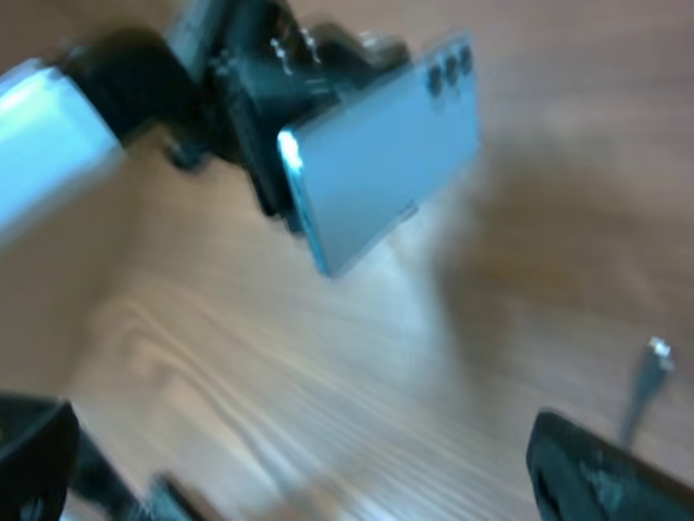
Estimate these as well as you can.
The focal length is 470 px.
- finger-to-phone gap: 158 millimetres
